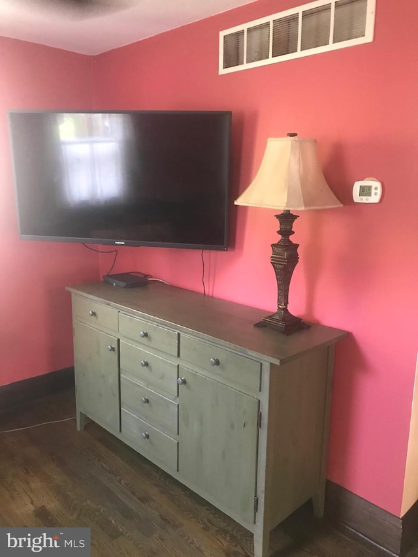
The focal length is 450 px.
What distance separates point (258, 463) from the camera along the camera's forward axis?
1749 millimetres

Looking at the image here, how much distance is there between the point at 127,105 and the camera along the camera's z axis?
113 inches

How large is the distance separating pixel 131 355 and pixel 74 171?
3.59ft

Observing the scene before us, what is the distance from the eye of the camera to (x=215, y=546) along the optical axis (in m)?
1.88

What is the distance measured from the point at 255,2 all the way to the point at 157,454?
2.20m

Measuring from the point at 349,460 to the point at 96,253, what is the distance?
217 centimetres

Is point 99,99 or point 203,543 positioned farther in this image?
point 99,99

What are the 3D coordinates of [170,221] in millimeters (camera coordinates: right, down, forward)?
(-208, -307, 2402)

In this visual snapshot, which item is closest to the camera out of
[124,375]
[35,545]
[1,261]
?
[35,545]

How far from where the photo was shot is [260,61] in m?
2.11

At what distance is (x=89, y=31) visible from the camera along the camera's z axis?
2574 mm

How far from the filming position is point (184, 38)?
2.45 m

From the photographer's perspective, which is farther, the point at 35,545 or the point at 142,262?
the point at 142,262

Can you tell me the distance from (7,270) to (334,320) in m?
2.04

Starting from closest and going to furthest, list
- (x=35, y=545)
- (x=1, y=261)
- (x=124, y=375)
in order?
1. (x=35, y=545)
2. (x=124, y=375)
3. (x=1, y=261)

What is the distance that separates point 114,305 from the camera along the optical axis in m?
2.31

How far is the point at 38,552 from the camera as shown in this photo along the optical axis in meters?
1.81

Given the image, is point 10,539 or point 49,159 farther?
point 49,159

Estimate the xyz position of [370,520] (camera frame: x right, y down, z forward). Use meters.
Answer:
(0.70, 1.04, 1.94)

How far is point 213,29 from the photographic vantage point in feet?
7.54

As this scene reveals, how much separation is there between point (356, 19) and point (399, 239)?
88cm

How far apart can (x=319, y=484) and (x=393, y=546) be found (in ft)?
1.19

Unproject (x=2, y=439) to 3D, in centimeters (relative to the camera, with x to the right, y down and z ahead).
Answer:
(-121, 94, 262)
